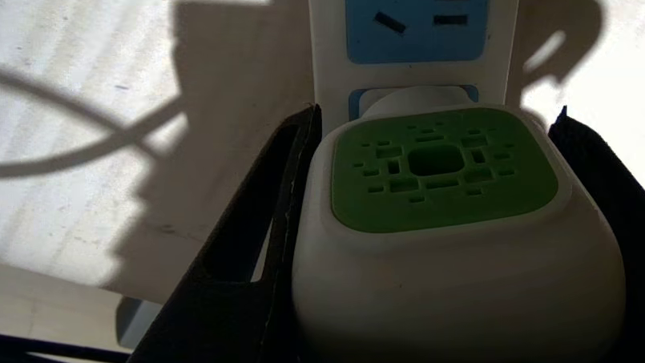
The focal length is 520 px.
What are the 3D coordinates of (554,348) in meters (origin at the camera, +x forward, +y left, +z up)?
(0.067, -0.031, -0.022)

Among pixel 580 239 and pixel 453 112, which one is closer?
pixel 580 239

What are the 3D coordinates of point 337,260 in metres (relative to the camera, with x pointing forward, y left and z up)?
(0.072, -0.002, -0.011)

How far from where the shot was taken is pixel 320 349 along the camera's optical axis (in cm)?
7.4

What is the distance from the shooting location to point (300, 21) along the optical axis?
0.164 m

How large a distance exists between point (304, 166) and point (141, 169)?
0.336ft

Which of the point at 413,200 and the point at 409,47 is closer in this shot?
the point at 413,200

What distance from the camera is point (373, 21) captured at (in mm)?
115

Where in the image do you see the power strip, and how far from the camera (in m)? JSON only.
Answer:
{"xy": [328, 13], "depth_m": 0.116}

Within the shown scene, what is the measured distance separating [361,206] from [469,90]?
6.1 cm

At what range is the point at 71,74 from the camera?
0.557ft

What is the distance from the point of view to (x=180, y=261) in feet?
0.690

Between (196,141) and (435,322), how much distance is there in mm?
134

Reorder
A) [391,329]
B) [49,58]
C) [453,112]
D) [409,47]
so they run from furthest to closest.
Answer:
[49,58] > [409,47] > [453,112] > [391,329]

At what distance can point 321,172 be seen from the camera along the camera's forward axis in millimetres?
86

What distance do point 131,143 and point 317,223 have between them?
0.406 ft

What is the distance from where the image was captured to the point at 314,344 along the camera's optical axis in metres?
0.074

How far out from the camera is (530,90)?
177mm
